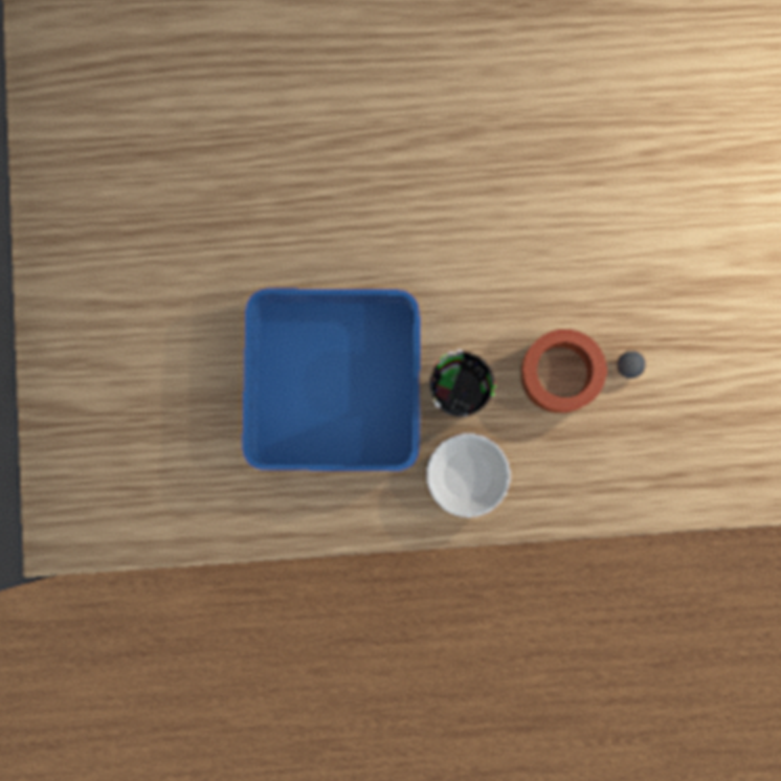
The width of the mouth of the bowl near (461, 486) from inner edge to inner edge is 106 mm.
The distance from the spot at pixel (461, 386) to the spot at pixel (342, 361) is 171 mm.
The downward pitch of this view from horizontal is 83°.
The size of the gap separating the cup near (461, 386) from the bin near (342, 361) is 18 mm.
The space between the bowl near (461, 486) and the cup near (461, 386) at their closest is 23 mm.
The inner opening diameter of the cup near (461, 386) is 79 mm.
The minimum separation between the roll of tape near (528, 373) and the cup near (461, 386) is 51 mm.
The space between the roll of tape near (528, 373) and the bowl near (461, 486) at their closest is 81 mm.
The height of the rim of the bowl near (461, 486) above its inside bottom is 36 mm.
